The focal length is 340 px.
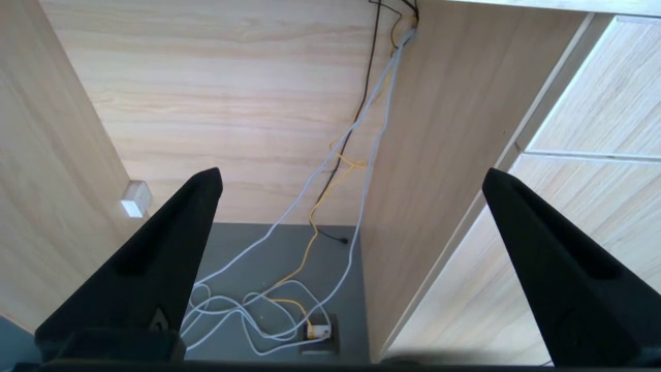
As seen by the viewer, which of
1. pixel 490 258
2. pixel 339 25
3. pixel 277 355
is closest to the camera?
pixel 490 258

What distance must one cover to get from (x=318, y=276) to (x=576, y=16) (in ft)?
2.990

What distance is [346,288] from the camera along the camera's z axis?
105.1 cm

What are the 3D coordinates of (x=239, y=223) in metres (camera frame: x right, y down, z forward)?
(-0.298, 0.077, 1.167)

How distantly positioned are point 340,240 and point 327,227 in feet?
0.194

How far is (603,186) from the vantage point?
0.363 m

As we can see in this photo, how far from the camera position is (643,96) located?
28.1 cm

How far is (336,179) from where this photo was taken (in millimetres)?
1018

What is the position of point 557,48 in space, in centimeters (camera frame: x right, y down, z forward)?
(18.3, -12.4, 28.4)

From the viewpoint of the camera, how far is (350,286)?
1.056 meters

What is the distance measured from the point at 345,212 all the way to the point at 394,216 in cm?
36.9

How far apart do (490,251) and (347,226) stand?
2.398 feet

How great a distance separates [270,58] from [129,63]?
1.008ft

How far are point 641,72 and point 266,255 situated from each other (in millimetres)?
974

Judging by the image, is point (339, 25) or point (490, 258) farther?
point (339, 25)

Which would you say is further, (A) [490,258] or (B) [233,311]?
(B) [233,311]

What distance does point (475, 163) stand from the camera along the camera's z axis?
422mm

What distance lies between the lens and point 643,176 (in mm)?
353

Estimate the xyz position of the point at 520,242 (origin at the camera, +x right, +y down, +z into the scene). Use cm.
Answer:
(5.5, 1.2, 10.3)

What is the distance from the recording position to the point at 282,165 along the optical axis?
984 millimetres

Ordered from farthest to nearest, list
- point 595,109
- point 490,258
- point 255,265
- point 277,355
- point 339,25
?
point 255,265, point 277,355, point 339,25, point 490,258, point 595,109

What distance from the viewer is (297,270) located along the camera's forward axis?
1.077 meters
